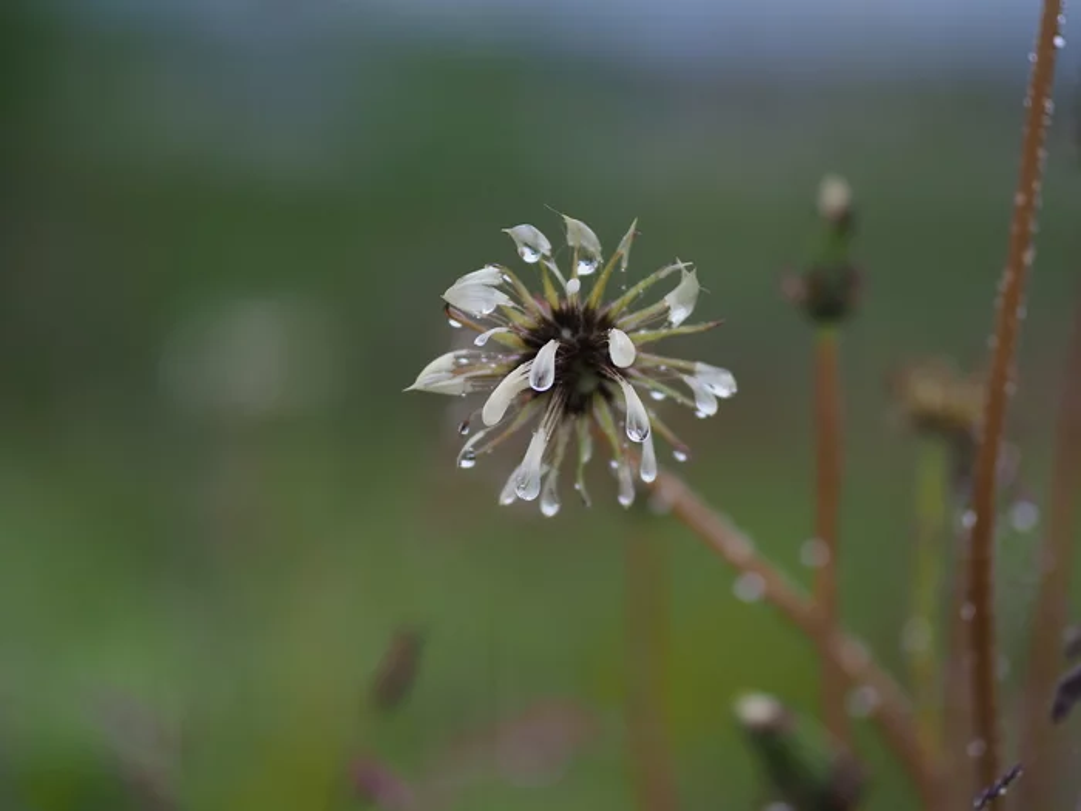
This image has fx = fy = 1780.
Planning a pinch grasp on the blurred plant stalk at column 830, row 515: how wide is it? I'd say 0.1 in.
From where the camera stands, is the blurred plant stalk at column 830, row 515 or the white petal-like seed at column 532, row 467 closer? I'd say the white petal-like seed.
